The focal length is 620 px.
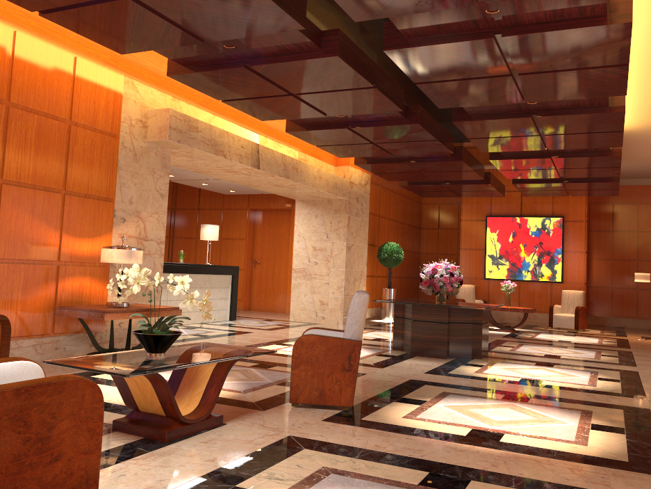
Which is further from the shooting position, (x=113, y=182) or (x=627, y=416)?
(x=113, y=182)

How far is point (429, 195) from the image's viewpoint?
16313 mm

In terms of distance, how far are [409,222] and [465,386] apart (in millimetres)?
12577

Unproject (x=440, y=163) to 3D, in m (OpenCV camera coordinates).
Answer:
(2.19, -1.54, 11.67)

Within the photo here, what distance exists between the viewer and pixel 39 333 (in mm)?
6659

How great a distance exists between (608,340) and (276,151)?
25.9 ft

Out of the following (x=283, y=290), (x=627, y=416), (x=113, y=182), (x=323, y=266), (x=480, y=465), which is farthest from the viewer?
(x=283, y=290)

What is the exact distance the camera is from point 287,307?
612 inches

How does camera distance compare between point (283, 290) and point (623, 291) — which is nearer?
point (283, 290)

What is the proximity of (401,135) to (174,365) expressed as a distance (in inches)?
258

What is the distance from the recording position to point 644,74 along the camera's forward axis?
8874 mm

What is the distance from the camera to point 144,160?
26.7 ft

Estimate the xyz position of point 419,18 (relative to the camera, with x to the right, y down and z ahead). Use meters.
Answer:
(0.83, -1.99, 5.37)

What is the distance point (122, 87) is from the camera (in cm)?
769

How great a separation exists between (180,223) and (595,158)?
10.9 meters

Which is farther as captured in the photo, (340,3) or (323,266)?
(323,266)

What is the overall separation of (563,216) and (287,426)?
13.4m

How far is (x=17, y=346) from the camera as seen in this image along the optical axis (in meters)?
6.47

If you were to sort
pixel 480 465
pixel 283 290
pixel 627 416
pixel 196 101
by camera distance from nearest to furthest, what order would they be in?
pixel 480 465
pixel 627 416
pixel 196 101
pixel 283 290

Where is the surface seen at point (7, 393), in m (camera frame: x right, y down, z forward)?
(-1.28, 0.60, 2.49)

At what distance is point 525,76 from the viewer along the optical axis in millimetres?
6485

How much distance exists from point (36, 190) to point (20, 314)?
1.32 m

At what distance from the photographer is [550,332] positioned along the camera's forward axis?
1405 cm
